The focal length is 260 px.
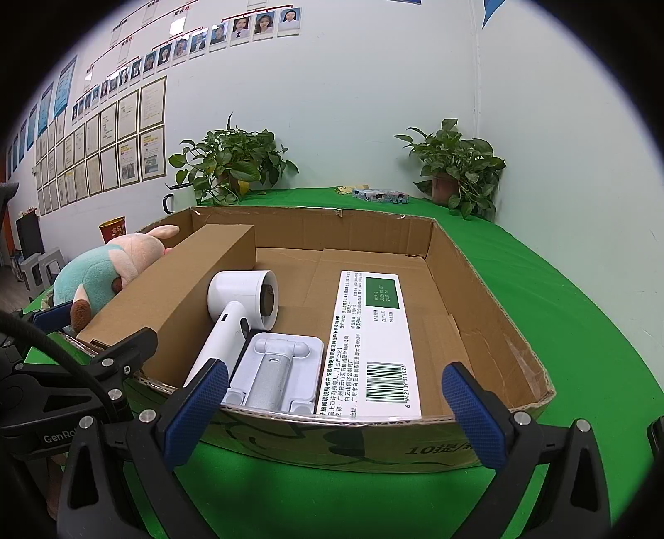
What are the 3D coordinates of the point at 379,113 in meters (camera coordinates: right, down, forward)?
(0.214, -0.817, 1.002)

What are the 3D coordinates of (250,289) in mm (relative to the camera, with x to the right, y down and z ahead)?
(-79, 3, 231)

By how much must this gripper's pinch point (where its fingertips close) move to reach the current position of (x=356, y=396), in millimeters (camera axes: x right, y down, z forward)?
(13, 37, 29)

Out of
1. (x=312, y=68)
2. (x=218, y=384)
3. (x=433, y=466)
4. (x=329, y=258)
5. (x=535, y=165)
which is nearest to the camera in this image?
(x=218, y=384)

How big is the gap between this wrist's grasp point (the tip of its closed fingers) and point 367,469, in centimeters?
8.5

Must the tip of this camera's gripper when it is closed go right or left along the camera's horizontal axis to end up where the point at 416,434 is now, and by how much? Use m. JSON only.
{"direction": "right", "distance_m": 0.038}

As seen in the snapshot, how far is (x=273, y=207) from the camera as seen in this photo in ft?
1.403

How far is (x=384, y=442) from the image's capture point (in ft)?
0.360

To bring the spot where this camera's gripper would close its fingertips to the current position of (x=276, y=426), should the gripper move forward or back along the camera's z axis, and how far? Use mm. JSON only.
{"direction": "back", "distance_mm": 21}

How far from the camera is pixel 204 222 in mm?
450

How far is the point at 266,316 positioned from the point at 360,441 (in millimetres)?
173

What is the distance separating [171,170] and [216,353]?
1.537 metres

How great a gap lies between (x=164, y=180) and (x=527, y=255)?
1.805 m

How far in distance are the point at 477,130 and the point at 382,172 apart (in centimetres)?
55.4

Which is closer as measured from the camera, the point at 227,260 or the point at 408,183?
the point at 227,260

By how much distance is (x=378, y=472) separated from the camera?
5.39 inches

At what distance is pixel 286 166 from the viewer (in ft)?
3.827

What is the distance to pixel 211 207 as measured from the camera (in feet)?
1.438

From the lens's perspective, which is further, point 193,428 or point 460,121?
point 460,121

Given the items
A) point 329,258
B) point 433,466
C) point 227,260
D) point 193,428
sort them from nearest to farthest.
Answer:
point 193,428 → point 433,466 → point 227,260 → point 329,258

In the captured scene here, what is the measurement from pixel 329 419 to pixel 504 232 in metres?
0.914

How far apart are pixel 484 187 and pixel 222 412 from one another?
3.469 ft

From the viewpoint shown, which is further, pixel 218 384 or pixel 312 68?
pixel 312 68

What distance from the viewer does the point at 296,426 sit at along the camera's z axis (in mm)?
106

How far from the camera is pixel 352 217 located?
0.426 metres

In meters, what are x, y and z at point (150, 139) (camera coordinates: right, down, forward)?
(-1.143, -0.916, 1.086)

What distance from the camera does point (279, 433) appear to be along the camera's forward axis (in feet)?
0.372
